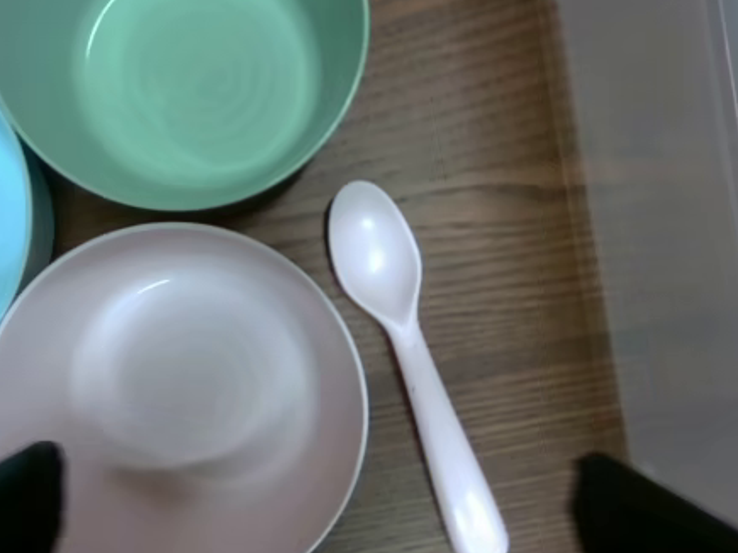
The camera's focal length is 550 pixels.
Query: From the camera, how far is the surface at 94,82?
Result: From the lens, the surface at 94,82 is about 20.5 centimetres away.
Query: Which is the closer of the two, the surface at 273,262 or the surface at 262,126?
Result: Of the surface at 273,262 and the surface at 262,126, the one in front from the camera's view is the surface at 273,262.
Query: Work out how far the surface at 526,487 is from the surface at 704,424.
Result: From the surface at 526,487 to the surface at 704,424 it is 7.6 centimetres.
